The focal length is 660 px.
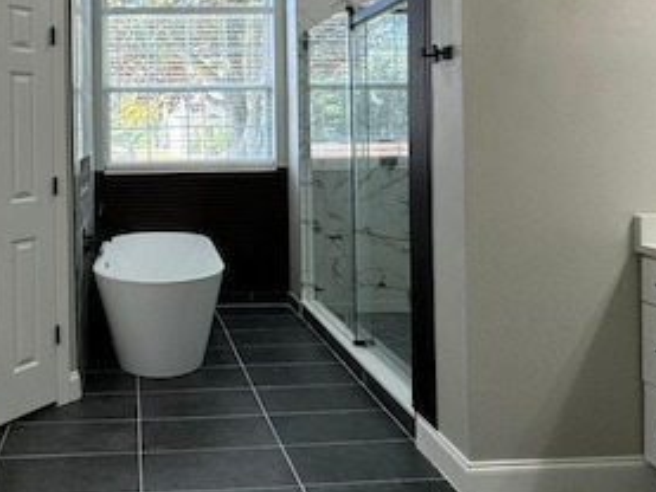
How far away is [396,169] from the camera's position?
3304mm

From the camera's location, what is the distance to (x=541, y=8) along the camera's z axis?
240 centimetres

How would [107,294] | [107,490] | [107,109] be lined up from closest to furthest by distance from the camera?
[107,490] < [107,294] < [107,109]

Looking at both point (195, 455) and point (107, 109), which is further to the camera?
point (107, 109)

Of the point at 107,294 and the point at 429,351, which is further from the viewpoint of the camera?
the point at 107,294

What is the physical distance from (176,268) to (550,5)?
2750mm

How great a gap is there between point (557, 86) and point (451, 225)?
1.95 ft

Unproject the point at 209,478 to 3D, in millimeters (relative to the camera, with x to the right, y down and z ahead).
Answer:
(-458, 833, 2545)

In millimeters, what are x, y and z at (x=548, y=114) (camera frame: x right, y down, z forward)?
(715, -471, 2466)

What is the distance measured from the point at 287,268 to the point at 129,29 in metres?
2.13

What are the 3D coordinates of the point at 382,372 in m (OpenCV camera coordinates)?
(0.21, 0.58, 3.51)

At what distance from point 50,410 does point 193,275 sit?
1.03 meters

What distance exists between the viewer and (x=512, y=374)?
2.58 meters

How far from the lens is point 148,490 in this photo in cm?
242

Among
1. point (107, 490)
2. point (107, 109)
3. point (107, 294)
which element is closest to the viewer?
point (107, 490)

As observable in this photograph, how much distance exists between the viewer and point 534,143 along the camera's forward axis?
8.09 feet

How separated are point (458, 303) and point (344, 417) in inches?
36.2

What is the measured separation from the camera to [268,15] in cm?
483

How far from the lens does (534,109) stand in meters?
2.45

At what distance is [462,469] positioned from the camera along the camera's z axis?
2.62 metres

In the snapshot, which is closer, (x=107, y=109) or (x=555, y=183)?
(x=555, y=183)

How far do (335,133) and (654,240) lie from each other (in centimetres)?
204

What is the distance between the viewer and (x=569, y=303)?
2.59 m
